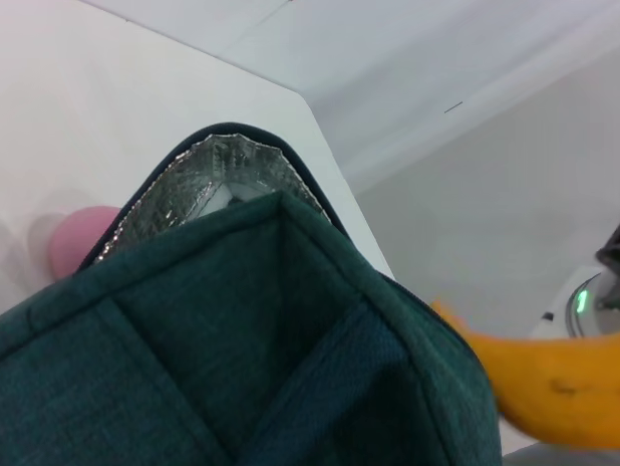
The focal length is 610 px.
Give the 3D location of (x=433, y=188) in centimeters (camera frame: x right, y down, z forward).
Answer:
(31.6, -11.4, 156.5)

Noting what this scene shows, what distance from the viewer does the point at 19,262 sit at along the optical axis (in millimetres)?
315

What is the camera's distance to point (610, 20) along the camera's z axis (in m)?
1.171

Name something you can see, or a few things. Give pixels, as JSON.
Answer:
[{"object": "banana", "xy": [563, 385]}]

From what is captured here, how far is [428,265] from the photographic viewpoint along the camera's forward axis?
1.588m

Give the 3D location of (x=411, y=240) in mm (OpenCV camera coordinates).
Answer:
(265, 20, 1594)

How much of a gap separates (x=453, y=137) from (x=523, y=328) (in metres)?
0.512

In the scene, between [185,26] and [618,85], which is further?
[618,85]

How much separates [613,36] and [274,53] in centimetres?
92.3

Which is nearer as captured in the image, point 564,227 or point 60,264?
point 60,264

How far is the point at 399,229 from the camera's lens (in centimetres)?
159.9

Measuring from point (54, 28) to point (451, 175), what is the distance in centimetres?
123.5

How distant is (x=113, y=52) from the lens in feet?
1.614

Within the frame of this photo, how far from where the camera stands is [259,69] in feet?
2.386

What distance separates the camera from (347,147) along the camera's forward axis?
1.191 meters

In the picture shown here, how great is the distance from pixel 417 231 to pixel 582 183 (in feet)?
1.317

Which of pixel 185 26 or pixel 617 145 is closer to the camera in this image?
pixel 185 26

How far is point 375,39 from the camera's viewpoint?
78.2 centimetres
